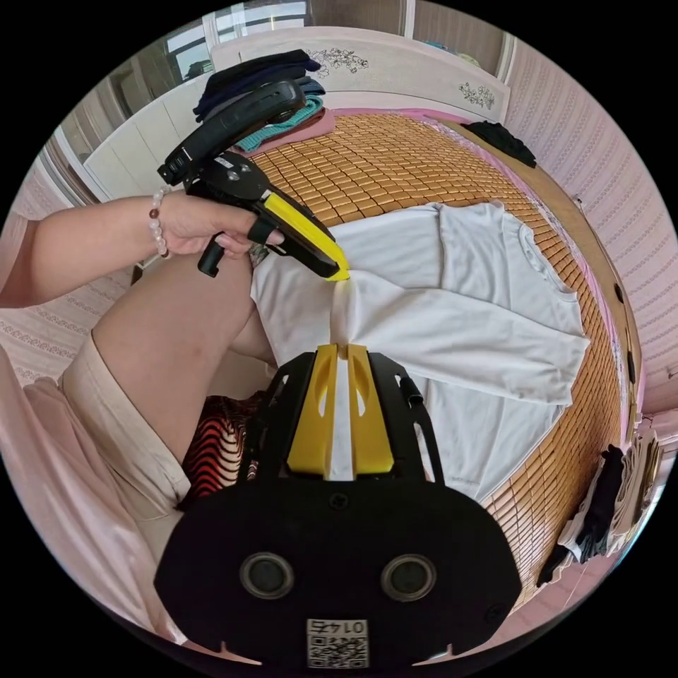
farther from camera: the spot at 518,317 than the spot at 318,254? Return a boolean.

true

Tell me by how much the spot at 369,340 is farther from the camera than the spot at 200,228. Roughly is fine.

approximately 11 centimetres

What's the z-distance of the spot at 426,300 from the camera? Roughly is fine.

approximately 25 centimetres

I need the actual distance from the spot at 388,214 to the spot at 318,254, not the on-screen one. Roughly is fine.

approximately 20 centimetres

